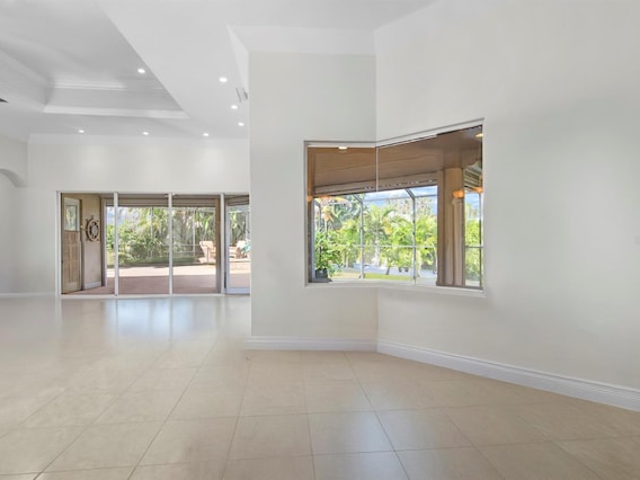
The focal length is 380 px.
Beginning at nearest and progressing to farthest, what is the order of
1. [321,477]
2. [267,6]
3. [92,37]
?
[321,477], [267,6], [92,37]

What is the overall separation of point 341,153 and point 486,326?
2468 millimetres

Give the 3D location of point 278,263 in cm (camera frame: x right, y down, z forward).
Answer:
(-49, 27, 444)

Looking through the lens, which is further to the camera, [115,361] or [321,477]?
[115,361]

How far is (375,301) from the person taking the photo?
445cm

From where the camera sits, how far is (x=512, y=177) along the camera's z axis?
3.47m

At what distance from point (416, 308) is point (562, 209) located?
168cm

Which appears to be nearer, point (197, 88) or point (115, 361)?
point (115, 361)

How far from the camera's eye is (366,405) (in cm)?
297

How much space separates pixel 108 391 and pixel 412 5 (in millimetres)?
4704

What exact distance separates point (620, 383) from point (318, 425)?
2.37 metres

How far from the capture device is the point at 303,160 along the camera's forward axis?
4.43m

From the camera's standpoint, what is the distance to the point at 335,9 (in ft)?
13.0

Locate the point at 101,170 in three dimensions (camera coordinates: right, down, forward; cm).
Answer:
(-497, -158, 855)

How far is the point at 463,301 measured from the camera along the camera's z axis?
147 inches

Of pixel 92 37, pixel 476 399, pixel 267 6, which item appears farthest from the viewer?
pixel 92 37

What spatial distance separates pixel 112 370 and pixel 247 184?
222 inches

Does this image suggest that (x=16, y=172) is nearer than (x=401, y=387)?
No

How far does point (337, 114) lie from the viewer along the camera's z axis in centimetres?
442

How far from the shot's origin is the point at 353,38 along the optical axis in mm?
4336

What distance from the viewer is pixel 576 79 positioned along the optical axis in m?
3.12

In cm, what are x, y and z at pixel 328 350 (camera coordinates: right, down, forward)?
(10, 129, 440)

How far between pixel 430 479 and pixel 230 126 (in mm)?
7323
